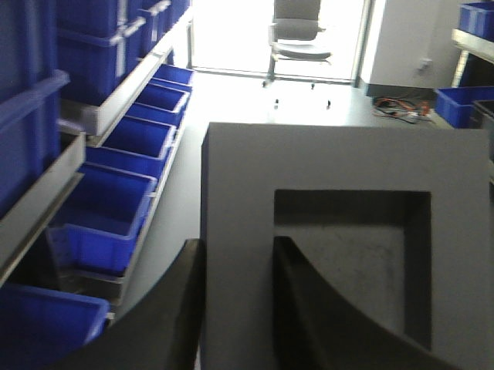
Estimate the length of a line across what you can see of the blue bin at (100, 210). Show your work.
Physical size: about 36.3 cm
Edges: (79, 268), (116, 169)
Apparent size = sqrt((116 - 79)^2 + (268 - 169)^2) = 106 px
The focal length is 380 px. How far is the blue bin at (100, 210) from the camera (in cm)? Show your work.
Depth = focal length * physical size / apparent size = 380 * 36.3 / 106 = 130.1 cm
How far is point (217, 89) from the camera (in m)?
3.443
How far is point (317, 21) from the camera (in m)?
3.363
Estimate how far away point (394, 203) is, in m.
0.134
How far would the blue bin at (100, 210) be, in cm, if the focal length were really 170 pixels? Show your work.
Depth = focal length * physical size / apparent size = 170 * 36.3 / 106 = 58.2 cm
